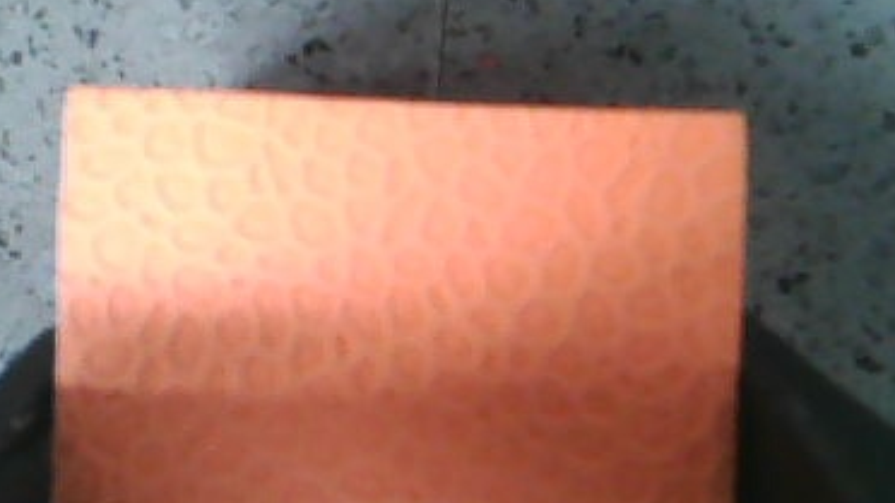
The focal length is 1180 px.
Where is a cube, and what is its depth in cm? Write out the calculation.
Location: (400, 326)
Edges: (55, 383), (736, 405)
Size in the image = √((736 − 55)² + (405 − 383)²) = 681 px
True size ≈ 5.7 cm
Distance = focal length × true size ÷ size in the image = 1180 × 5.7 ÷ 681 = 9.9 cm
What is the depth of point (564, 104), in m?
0.17
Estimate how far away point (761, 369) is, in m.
0.10
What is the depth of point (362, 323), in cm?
10.2
